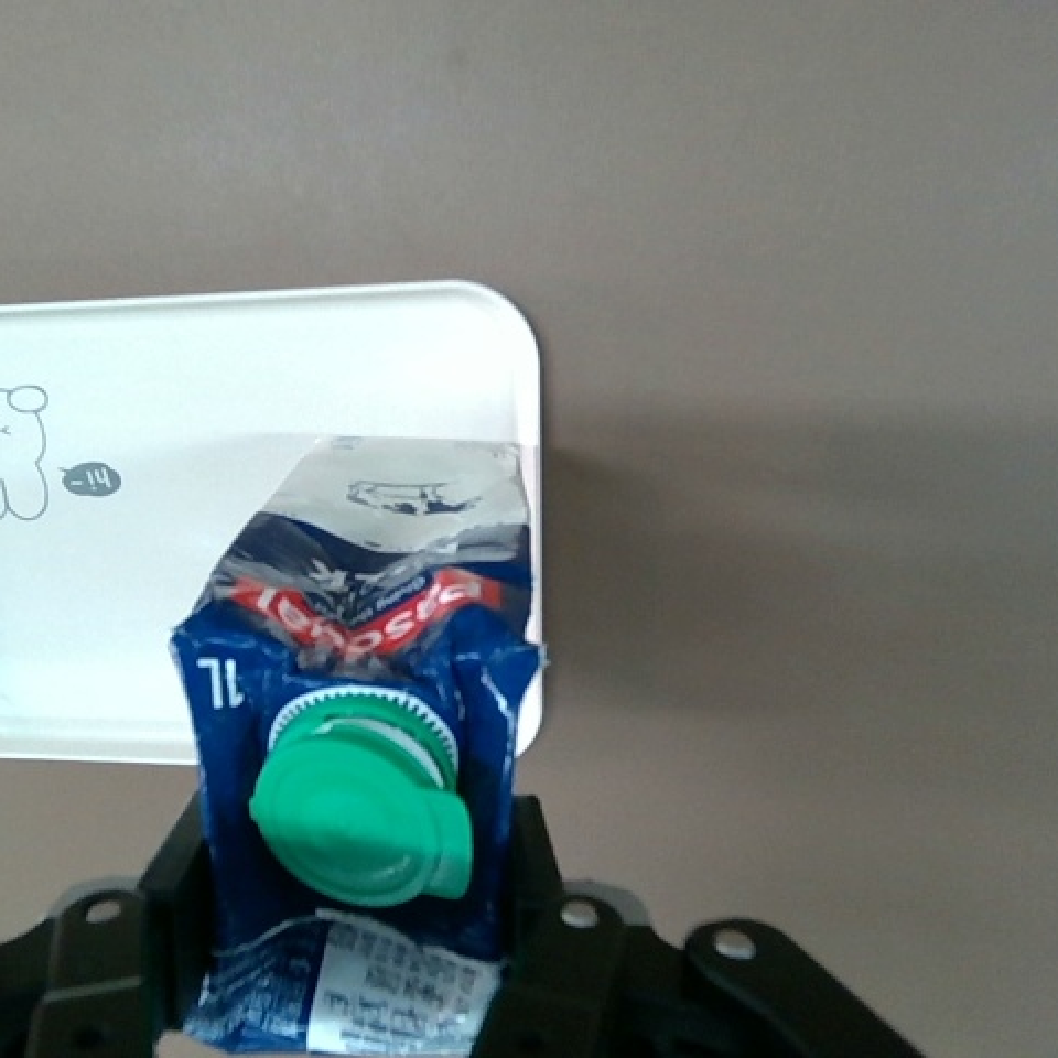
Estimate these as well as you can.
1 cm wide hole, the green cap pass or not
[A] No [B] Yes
[A]
